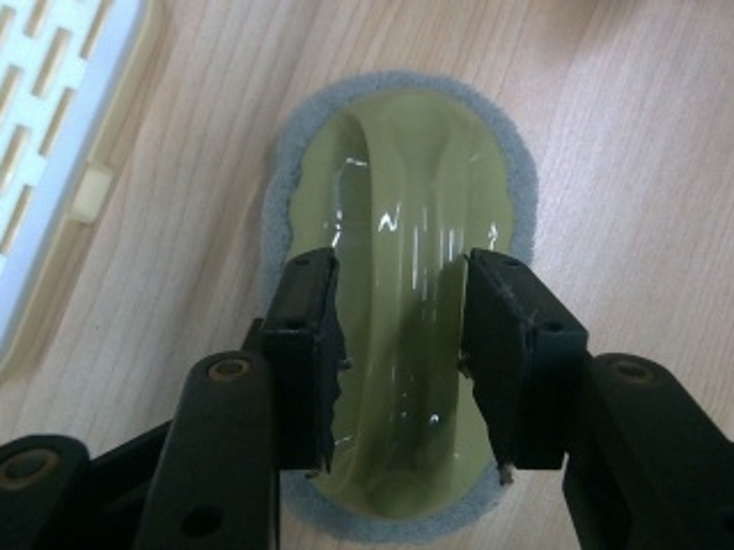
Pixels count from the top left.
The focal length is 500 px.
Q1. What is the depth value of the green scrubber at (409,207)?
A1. 9.6 centimetres

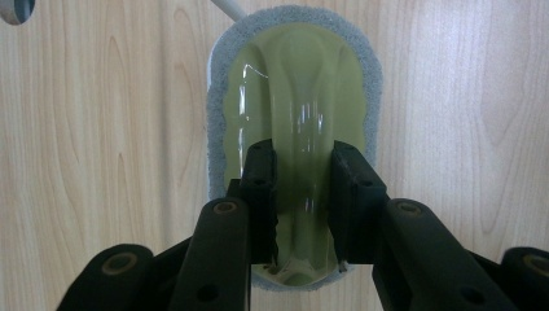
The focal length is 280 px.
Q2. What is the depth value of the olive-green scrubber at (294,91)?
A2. 9.4 centimetres

